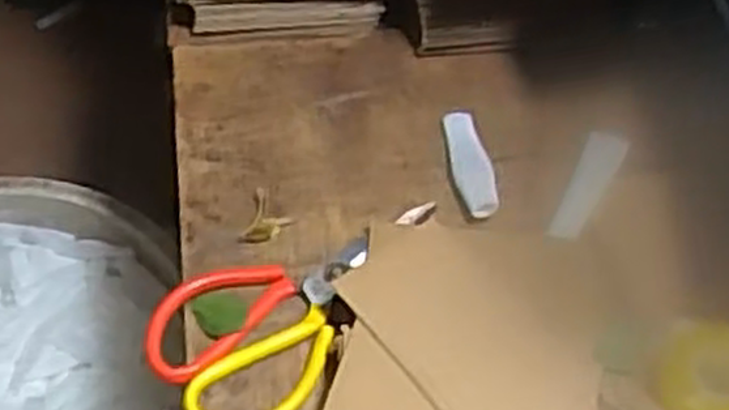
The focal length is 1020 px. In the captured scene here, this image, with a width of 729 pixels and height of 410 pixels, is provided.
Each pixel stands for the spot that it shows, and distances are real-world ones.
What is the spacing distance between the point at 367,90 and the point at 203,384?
24.7 centimetres

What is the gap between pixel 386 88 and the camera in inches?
28.98

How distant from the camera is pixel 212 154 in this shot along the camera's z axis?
711mm

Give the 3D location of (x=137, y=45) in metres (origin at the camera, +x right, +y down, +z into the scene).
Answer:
(-0.398, -0.281, 1.779)

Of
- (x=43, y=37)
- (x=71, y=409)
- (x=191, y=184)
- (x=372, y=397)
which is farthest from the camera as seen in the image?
(x=43, y=37)

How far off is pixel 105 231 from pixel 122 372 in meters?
0.185

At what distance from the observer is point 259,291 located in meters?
0.646

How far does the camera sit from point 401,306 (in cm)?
60.2

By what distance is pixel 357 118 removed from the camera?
72.0 cm

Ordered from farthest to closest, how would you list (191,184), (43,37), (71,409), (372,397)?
1. (43,37)
2. (71,409)
3. (191,184)
4. (372,397)

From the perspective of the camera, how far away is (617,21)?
2.360 feet

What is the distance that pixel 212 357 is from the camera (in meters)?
0.614

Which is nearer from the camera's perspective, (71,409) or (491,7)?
(491,7)

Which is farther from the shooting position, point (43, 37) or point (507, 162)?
point (43, 37)

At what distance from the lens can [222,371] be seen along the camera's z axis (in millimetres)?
612

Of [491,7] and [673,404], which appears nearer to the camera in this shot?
[673,404]

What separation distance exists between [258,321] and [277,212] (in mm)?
85

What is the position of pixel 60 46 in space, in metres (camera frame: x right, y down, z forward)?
(-0.552, -0.289, 1.840)

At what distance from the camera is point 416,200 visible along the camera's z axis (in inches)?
27.07

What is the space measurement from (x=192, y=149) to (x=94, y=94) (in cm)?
110.7

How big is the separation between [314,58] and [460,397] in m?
0.294

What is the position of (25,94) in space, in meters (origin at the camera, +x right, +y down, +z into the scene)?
(-0.601, -0.196, 1.794)

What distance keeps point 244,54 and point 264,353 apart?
0.806 feet
